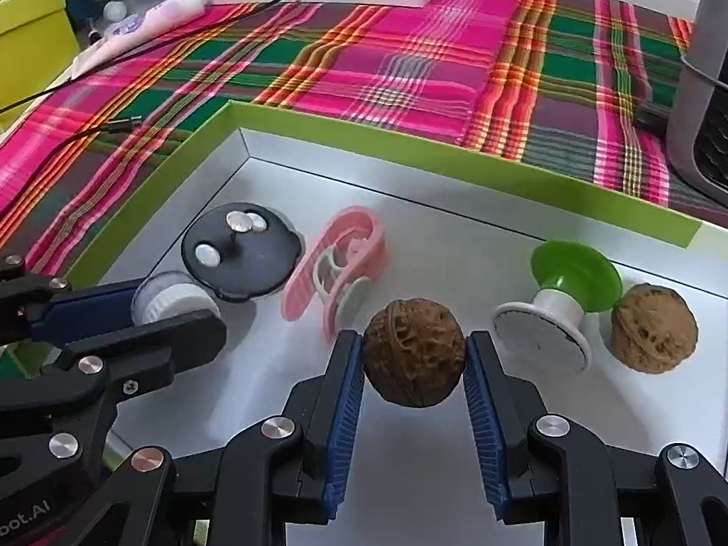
teleop here, will the walnut at x=413, y=342 fit between the pads at 6 centimeters open?
=> Yes.
how far away is the walnut at x=413, y=342 from the camera in this shot
Reply in plain English.
=> Around 10.9 centimeters.
